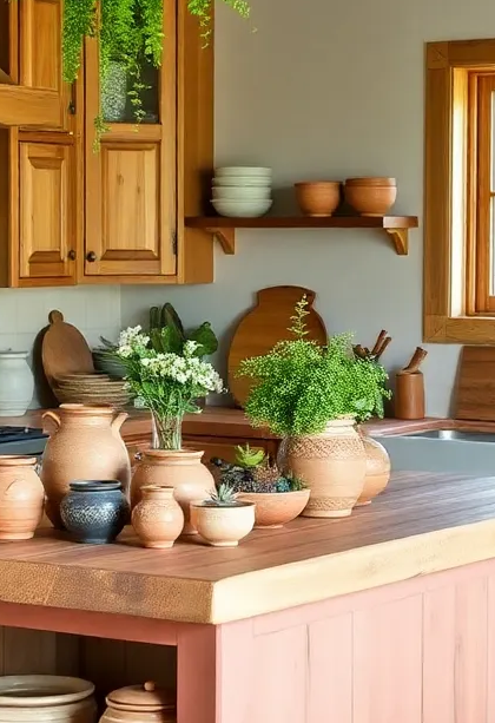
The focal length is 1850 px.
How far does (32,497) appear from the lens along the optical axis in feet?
12.1

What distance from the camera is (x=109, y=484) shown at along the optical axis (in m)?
3.74

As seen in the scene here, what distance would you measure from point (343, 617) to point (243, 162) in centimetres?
394

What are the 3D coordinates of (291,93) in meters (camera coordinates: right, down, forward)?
(0.17, -1.04, 7.23)

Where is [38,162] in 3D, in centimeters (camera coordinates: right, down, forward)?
(-76, -72, 673)

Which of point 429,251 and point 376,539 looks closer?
point 376,539

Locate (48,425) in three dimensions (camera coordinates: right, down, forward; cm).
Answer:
(-71, 23, 662)

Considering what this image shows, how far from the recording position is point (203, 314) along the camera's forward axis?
7564 mm

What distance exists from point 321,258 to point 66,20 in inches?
103

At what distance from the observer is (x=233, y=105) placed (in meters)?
7.38

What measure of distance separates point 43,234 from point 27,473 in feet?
10.4

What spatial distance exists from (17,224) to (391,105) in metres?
1.50

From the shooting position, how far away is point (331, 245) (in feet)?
23.6

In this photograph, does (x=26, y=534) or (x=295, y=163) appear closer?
(x=26, y=534)

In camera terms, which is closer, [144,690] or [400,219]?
[144,690]

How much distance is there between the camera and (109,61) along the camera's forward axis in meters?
4.69

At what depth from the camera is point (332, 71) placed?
712 cm

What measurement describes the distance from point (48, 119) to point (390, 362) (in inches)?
64.1

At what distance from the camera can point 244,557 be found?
349cm

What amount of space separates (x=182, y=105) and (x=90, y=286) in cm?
84

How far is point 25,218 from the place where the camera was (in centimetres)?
666
